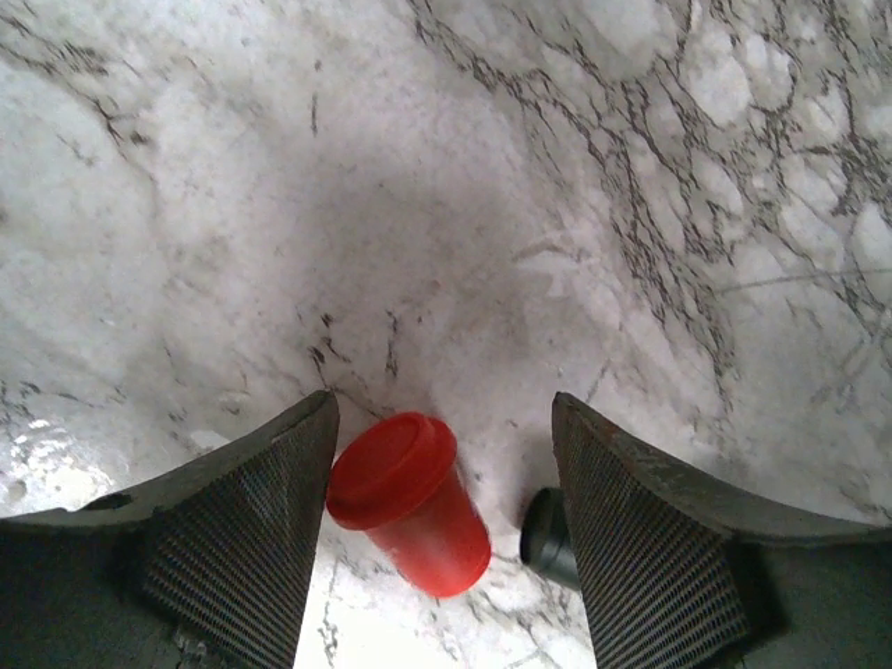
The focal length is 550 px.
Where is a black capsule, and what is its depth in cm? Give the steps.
Position in the image: (547, 537)
Opposite edges: (535, 494), (552, 580)
Size in the image = sqrt((552 - 535)**2 + (580 - 494)**2) = 88 px
Physical size ~ 2.4 cm
Depth = focal length * physical size / size in the image = 550 * 2.4 / 88 = 15.0 cm
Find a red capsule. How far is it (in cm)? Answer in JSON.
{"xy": [411, 502], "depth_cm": 12.5}
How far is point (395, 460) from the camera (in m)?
0.131
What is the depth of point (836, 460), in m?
0.199
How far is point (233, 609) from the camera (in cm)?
8.0
